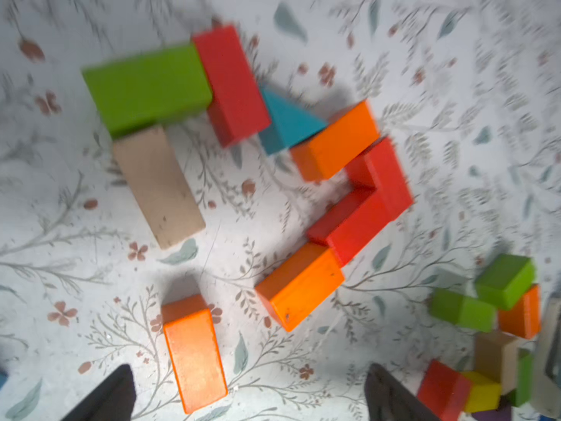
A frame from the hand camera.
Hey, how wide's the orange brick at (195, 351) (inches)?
Around 1.1 in.
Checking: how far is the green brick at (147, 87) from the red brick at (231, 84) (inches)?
Around 1.9 in.
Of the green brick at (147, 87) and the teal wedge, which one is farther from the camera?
The teal wedge.
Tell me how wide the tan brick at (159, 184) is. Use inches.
Around 1.1 in.
